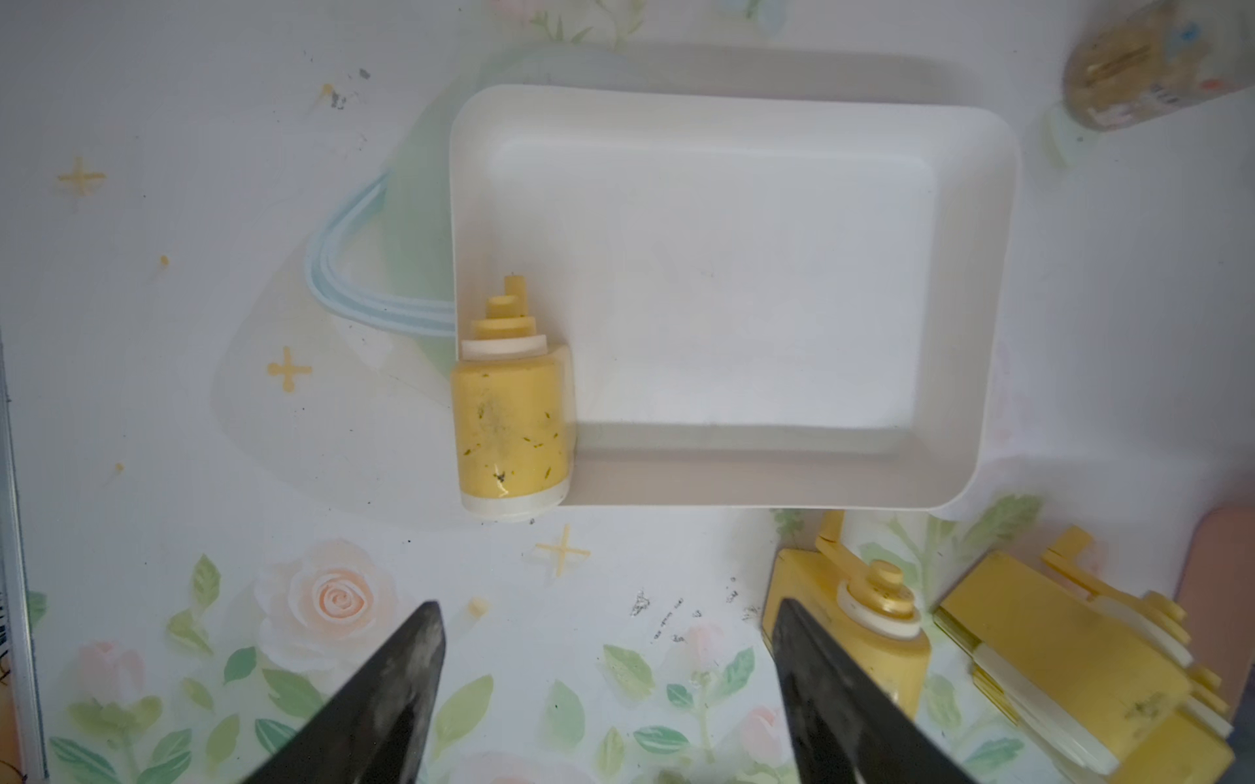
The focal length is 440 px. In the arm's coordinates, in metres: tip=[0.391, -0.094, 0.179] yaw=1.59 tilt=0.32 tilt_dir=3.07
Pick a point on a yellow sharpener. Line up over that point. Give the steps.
Yellow sharpener: pixel (856, 597)
Going straight down, the gripper lands at: (606, 424)
Offset right in the image ≈ 0.122 m
Offset up in the image ≈ -0.068 m
Image right, in the arm's axes = (cos(yaw), sin(yaw)) = (cos(1.59), sin(1.59)) = (-0.019, 1.000)
Image up, in the arm's axes = (-sin(yaw), cos(yaw)) = (-1.000, -0.019)
Move = offset right · image right + offset up · image up = 0.122 · (-0.019, 1.000) + (-0.068) · (-1.000, -0.019) = (0.066, 0.123) m
Target = tip + move = (0.391, -0.094) + (0.066, 0.123) = (0.457, 0.029) m
Distance to move = √(0.066² + 0.123²) = 0.140 m
Lined up to begin with (within 0.02 m)? 0.140 ≥ 0.02, so no
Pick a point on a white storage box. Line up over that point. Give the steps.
White storage box: pixel (755, 254)
Going straight down, the gripper lands at: (606, 424)
Offset right in the image ≈ 0.085 m
Offset up in the image ≈ 0.091 m
Image right, in the arm's axes = (cos(yaw), sin(yaw)) = (cos(1.59), sin(1.59)) = (-0.019, 1.000)
Image up, in the arm's axes = (-sin(yaw), cos(yaw)) = (-1.000, -0.019)
Move = offset right · image right + offset up · image up = 0.085 · (-0.019, 1.000) + 0.091 · (-1.000, -0.019) = (-0.093, 0.083) m
Target = tip + move = (0.391, -0.094) + (-0.093, 0.083) = (0.298, -0.011) m
Distance to move = √((-0.093)² + 0.083²) = 0.125 m
Lined up to begin with (within 0.02 m)? 0.125 ≥ 0.02, so no
